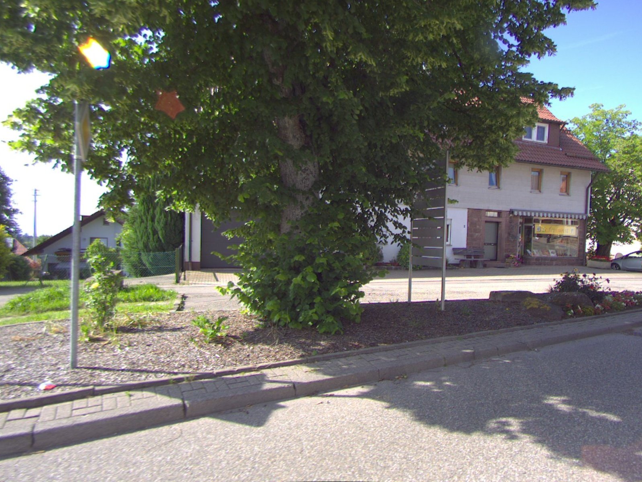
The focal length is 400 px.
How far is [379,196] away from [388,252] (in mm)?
12637

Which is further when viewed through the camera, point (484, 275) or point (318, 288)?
point (484, 275)

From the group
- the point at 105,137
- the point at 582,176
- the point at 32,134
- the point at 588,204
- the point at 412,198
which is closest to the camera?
the point at 32,134

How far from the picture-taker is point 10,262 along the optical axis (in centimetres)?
1235

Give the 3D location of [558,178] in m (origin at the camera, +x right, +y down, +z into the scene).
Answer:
(13.84, -3.49, 22.49)

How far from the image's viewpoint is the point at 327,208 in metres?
6.45

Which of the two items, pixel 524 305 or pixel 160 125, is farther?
pixel 524 305

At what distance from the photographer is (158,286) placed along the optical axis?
10.8 m

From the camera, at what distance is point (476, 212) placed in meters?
20.2

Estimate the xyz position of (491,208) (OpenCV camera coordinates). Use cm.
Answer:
(914, -165, 2080)

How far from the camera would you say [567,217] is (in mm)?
23059

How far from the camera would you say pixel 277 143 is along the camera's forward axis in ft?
16.2

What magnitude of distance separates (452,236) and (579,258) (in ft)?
29.6

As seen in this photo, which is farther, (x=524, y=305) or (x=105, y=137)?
(x=524, y=305)

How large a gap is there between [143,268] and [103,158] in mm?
12162

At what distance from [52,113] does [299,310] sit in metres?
3.65

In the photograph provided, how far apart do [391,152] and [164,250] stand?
1256cm

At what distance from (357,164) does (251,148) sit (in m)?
1.41

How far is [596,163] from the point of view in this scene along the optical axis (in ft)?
72.5

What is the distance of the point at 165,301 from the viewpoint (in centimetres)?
936

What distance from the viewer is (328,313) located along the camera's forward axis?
5827 mm

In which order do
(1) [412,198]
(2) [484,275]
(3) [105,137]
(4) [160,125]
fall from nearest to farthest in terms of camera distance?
(4) [160,125], (3) [105,137], (1) [412,198], (2) [484,275]

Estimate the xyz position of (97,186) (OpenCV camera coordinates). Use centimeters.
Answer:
(-299, -70, 542)
